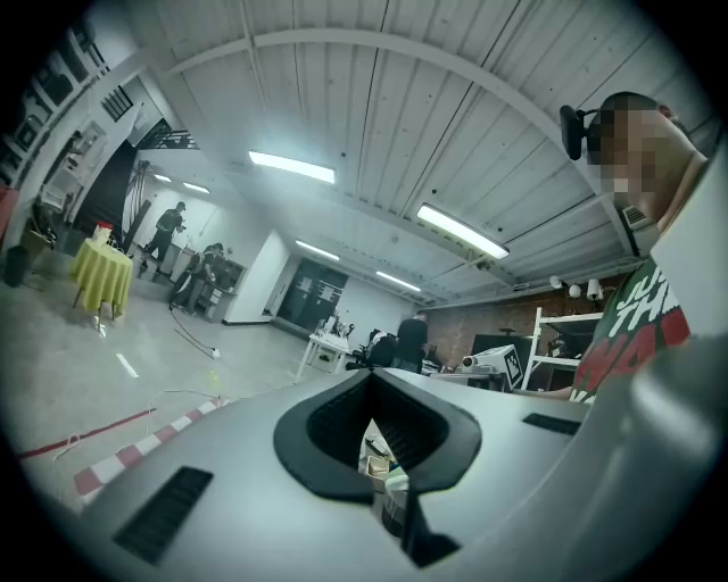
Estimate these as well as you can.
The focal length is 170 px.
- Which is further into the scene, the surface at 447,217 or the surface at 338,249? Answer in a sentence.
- The surface at 338,249 is further away.
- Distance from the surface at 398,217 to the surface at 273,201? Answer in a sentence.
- The distance is about 2.8 metres.
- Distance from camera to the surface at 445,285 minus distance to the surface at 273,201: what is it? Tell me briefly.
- 1.0 metres, approximately.
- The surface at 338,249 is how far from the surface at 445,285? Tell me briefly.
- Around 2.9 metres, point to point.
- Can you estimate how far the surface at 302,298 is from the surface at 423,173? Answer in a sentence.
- It's about 4.2 metres.
